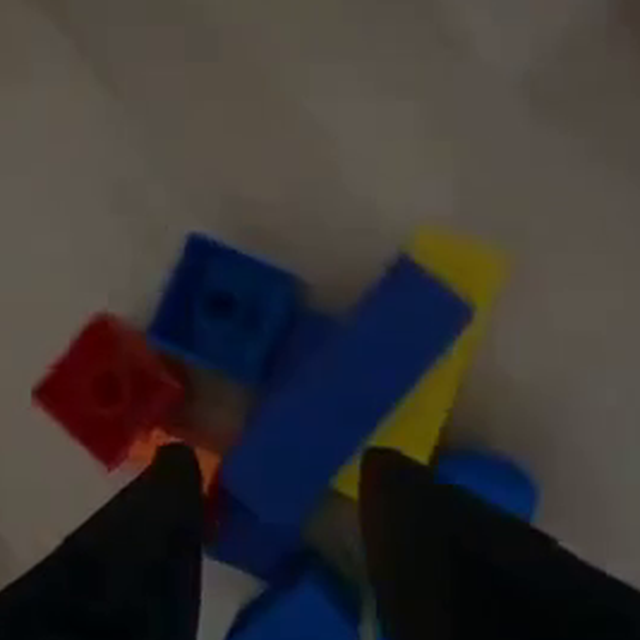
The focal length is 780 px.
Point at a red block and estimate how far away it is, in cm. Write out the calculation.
Pixel: (109, 391)
Opposite edges: (68, 429), (150, 348)
Apparent size = √((150 - 68)² + (429 - 348)²) = 115 px
Real size ≈ 3.3 cm
Depth = focal length · real size / apparent size = 780 · 3.3 / 115 = 22.4 cm
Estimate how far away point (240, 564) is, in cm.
21.7
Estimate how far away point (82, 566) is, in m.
0.068
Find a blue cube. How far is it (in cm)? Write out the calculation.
Pixel: (231, 296)
Opposite edges: (169, 286), (281, 335)
Apparent size = √((281 - 169)² + (335 - 286)²) = 122 px
Real size ≈ 3.3 cm
Depth = focal length · real size / apparent size = 780 · 3.3 / 122 = 21.1 cm
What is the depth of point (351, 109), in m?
0.225
